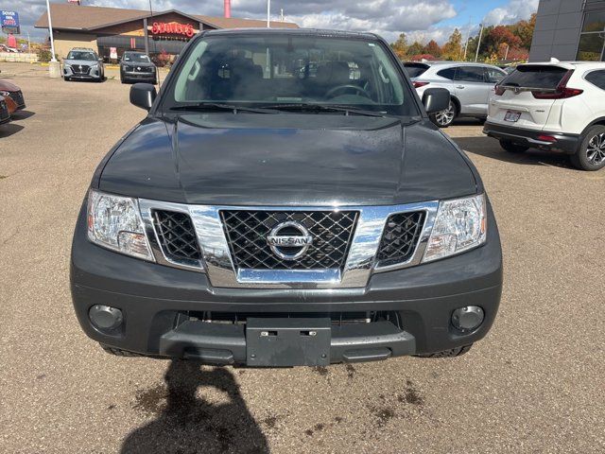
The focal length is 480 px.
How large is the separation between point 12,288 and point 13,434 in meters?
1.55

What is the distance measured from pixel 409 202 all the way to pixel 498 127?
7.23 m

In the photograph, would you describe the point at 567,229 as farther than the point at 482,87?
No

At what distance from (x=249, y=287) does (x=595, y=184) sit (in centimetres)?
693

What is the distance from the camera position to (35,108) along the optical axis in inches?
557

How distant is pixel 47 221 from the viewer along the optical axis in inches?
187

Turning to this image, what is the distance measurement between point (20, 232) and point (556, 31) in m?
25.4

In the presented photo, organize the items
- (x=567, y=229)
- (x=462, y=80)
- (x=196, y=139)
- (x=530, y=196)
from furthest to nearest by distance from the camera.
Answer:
(x=462, y=80) > (x=530, y=196) > (x=567, y=229) > (x=196, y=139)

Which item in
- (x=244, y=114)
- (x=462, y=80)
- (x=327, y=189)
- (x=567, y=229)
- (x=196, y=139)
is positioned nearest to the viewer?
(x=327, y=189)

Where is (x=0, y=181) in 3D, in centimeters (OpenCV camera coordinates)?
(-395, -60, 622)

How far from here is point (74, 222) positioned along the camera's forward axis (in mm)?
4746

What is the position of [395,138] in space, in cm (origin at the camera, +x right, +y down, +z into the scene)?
(49, -46, 248)

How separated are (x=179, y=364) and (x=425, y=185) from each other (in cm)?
165

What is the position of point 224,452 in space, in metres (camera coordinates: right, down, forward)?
(-0.34, 0.98, 2.07)

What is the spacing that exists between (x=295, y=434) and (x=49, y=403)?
1.20 metres

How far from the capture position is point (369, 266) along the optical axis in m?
1.94

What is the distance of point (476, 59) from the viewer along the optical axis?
65312 mm

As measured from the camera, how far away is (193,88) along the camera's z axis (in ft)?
10.3

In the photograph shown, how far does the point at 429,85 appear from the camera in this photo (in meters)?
11.5

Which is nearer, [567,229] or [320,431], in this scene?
[320,431]

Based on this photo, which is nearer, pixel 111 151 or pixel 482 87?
pixel 111 151

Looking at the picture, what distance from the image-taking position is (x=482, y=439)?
2.18 m

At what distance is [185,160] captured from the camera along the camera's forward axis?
215 centimetres
